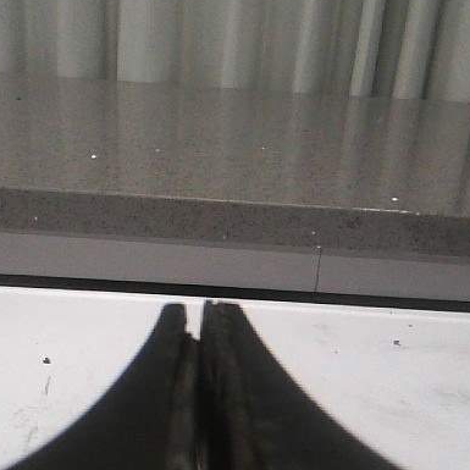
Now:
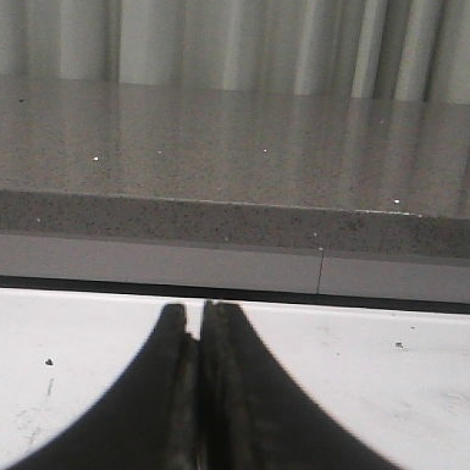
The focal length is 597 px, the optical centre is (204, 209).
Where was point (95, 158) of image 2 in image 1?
[93, 156]
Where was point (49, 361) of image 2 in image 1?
[46, 360]
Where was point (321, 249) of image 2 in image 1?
[319, 247]
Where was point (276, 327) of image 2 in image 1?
[275, 326]
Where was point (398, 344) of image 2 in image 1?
[396, 343]
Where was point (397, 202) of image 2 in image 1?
[395, 200]
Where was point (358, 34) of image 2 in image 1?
[356, 32]
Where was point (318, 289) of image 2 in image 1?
[316, 288]
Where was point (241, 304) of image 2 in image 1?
[240, 303]
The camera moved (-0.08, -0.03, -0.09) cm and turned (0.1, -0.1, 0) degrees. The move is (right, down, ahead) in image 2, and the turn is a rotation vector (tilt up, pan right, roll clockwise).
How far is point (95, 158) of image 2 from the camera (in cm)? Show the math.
Match in image 1: (93, 156)
Lens distortion: small
Corrected for the turn = (93, 156) rotated by (-0.1, 0.1, 0) degrees = (94, 157)
Parallax in x = 94 - 95 = -1 px, too small to triangulate
Depth by eye ≈ 63.5 cm
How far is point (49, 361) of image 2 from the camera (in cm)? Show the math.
Match in image 1: (46, 360)
Lens distortion: small
Corrected for the turn = (46, 360) rotated by (-0.1, 0.1, 0) degrees = (47, 361)
Parallax in x = 47 - 49 = -2 px, too small to triangulate
Depth by eye ≈ 44.7 cm
